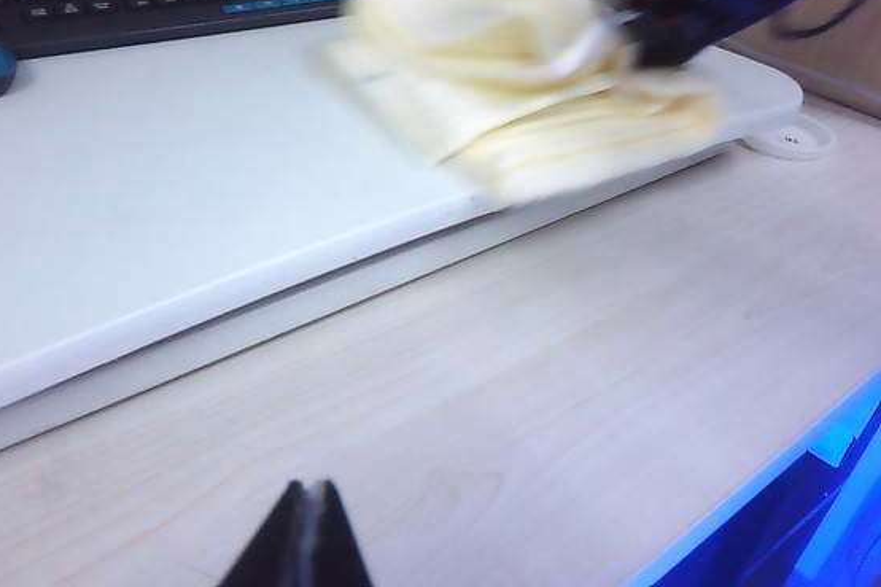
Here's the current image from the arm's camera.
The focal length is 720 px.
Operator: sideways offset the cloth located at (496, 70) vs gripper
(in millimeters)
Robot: right: 66 millimetres
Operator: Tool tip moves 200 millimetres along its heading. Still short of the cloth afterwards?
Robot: yes
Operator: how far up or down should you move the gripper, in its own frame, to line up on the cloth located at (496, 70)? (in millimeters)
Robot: down: 44 millimetres
